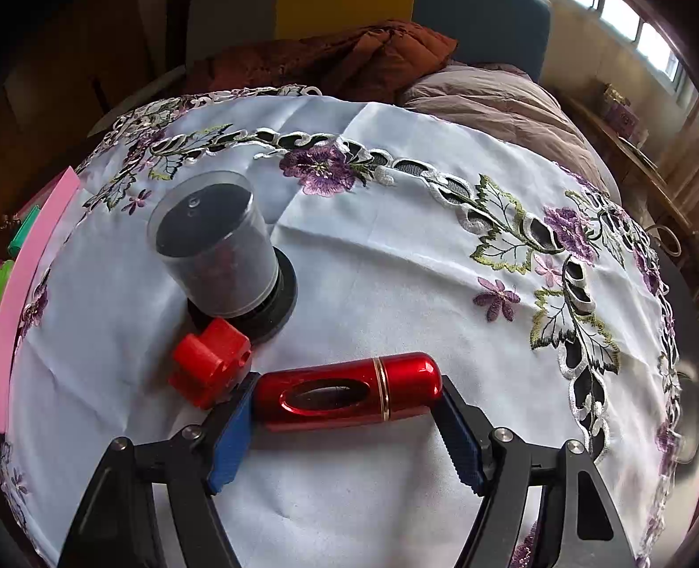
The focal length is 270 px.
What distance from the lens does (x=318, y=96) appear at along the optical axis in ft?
0.835

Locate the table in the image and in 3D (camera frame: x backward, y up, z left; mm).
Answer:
(393,271), at (-142, 7, -23)

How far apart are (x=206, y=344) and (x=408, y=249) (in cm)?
11.4

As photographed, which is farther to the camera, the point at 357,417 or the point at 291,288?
the point at 291,288

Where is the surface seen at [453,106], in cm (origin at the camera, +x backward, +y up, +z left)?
(-31.8, 26.5, -15.2)

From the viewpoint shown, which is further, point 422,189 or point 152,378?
point 422,189

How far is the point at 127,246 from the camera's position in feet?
0.469

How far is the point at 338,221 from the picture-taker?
0.515 feet

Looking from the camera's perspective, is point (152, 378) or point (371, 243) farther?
point (371, 243)

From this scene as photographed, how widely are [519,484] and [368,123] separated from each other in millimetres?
266

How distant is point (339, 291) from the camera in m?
0.135

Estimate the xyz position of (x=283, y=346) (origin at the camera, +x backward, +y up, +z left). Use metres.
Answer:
(-0.120, -0.028, 0.030)

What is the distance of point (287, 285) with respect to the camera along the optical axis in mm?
127

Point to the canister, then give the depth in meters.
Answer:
[214, 244], 0.075 meters

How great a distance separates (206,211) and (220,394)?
6.6 centimetres

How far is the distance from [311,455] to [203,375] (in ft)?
0.185

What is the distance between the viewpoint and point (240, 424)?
0.081m

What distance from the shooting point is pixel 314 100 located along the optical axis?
0.247m

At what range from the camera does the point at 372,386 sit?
9.3 cm
